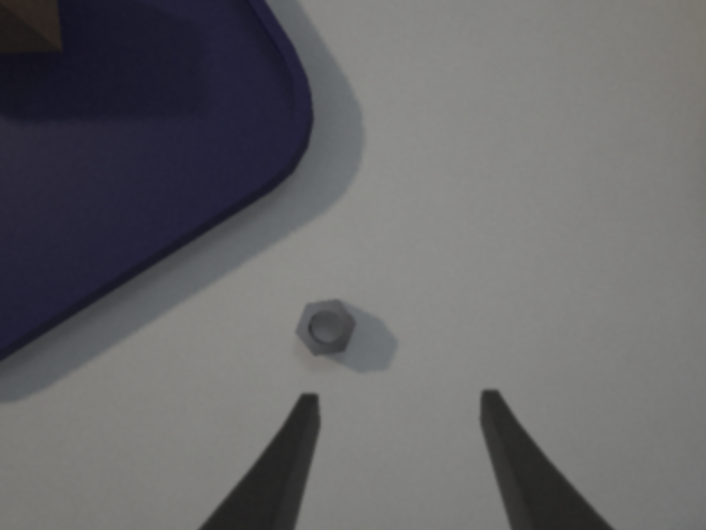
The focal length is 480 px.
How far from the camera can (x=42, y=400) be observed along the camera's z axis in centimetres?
18.6

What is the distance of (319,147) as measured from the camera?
188mm

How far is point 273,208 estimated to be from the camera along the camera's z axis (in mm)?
187

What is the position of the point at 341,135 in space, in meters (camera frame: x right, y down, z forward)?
(-0.002, -0.047, 0.188)

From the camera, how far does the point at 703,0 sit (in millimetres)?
185

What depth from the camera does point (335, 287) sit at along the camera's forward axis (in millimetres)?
184

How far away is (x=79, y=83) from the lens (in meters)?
0.189

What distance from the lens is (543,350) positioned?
0.179m

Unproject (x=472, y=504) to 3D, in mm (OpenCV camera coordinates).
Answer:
(48, 96, 176)

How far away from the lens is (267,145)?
18.5 centimetres
